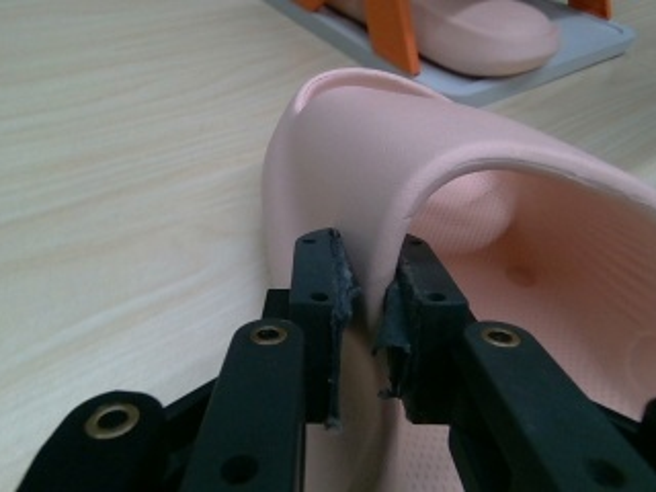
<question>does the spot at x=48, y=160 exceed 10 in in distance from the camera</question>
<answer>No</answer>
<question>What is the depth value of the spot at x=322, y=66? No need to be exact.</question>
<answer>12 in</answer>
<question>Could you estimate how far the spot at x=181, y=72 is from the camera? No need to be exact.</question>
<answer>11 in</answer>
